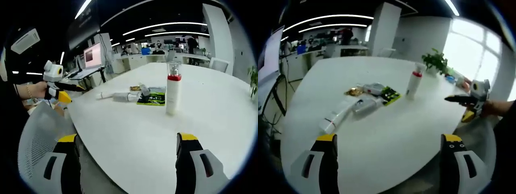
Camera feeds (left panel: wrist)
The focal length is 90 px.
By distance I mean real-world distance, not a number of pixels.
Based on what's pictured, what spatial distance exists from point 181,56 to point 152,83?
6.645 feet

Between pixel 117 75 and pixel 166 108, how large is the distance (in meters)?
3.718

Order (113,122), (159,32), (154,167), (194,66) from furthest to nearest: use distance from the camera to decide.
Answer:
(159,32)
(194,66)
(113,122)
(154,167)

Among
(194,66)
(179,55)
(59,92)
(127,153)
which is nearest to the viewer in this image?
(127,153)

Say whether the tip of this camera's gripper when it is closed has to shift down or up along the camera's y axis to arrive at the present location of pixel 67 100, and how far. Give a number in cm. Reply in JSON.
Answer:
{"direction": "up", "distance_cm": 4.7}

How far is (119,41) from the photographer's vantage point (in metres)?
4.928

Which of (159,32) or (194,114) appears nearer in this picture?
(194,114)

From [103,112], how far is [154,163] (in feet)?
0.906

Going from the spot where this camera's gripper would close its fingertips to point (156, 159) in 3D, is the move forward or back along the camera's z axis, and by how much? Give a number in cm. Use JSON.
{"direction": "forward", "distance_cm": 2.2}

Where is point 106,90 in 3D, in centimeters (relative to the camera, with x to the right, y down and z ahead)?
(-13.8, -4.9, 56.2)

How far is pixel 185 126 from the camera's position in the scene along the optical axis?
0.651 ft

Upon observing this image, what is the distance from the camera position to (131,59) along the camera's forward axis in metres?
2.917

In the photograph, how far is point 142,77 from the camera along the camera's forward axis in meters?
0.627

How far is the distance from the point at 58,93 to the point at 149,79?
53.2 cm

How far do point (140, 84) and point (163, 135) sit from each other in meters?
0.307

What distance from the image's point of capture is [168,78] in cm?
21.0

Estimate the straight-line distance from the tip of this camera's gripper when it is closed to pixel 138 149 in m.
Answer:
0.094

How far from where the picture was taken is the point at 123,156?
17.4 centimetres

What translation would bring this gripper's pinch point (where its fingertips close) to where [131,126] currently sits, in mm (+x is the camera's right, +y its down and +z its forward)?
(3, 35, 130)

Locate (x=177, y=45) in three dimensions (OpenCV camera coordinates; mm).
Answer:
(2680, -2747, 3345)

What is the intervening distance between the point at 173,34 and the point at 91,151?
20.886ft

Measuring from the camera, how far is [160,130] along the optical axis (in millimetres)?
218

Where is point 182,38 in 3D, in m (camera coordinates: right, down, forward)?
(3.048, -3.273, 3.106)

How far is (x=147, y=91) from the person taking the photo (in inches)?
14.81

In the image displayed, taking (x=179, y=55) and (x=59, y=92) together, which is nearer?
(x=59, y=92)

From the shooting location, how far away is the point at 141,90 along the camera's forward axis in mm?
402

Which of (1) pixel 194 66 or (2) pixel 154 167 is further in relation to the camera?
(1) pixel 194 66
